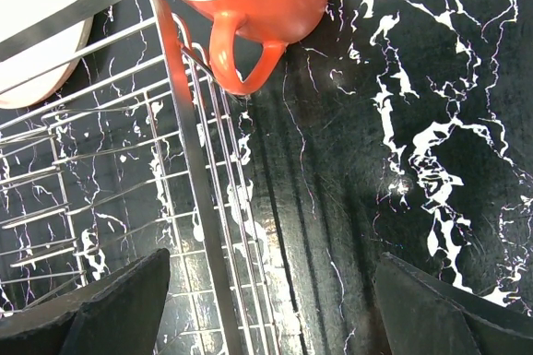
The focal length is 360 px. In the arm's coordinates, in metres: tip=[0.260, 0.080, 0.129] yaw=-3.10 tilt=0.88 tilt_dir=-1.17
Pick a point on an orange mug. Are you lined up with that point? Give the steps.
Orange mug: pixel (276, 17)
Spot straight below the gripper: (335, 231)
Offset right in the picture ≈ -0.016 m
Offset up in the picture ≈ 0.121 m
Picture right, in the arm's axes = (cos(yaw), sin(yaw)) = (cos(-3.10), sin(-3.10)) = (-0.999, -0.042)
Picture up, in the arm's axes = (-sin(yaw), cos(yaw)) = (0.042, -0.999)
Move = offset right × picture right + offset up × picture up = -0.016 × (-0.999, -0.042) + 0.121 × (0.042, -0.999) = (0.021, -0.120) m
Goal = tip + move = (0.260, 0.080) + (0.021, -0.120) = (0.281, -0.040) m
Distance to move = √(0.021² + (-0.120)²) = 0.122 m
Lined up (within 0.02 m)? 0.122 ≥ 0.02, so no
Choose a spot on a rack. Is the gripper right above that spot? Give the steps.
Rack: pixel (53, 218)
Spot straight below the gripper: (335, 231)
Offset right in the picture ≈ -0.287 m
Offset up in the picture ≈ 0.004 m
Picture right, in the arm's axes = (cos(yaw), sin(yaw)) = (cos(-3.10), sin(-3.10)) = (-0.999, -0.042)
Picture up, in the arm's axes = (-sin(yaw), cos(yaw)) = (0.042, -0.999)
Move = offset right × picture right + offset up × picture up = -0.287 × (-0.999, -0.042) + 0.004 × (0.042, -0.999) = (0.287, 0.008) m
Goal = tip + move = (0.260, 0.080) + (0.287, 0.008) = (0.547, 0.088) m
Distance to move = √(0.287² + 0.008²) = 0.287 m
Lined up (within 0.02 m)? 0.287 ≥ 0.02, so no
